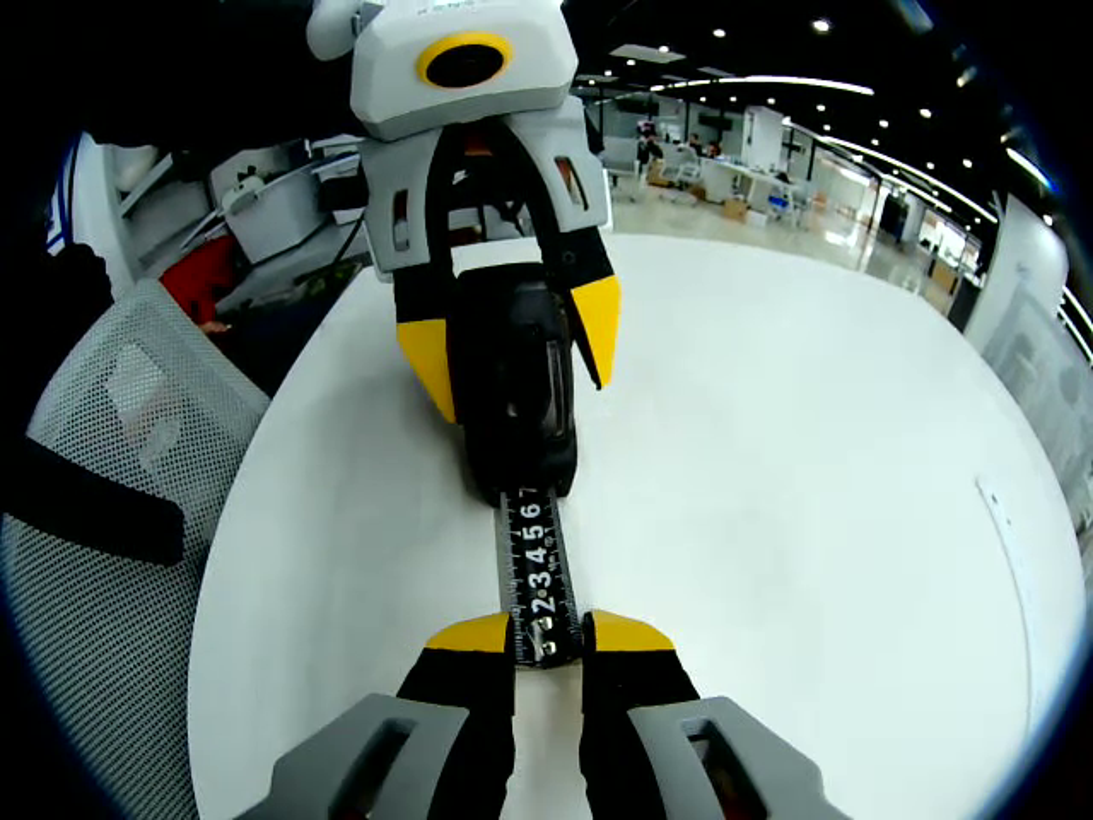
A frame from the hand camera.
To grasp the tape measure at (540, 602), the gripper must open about 2.5 cm.
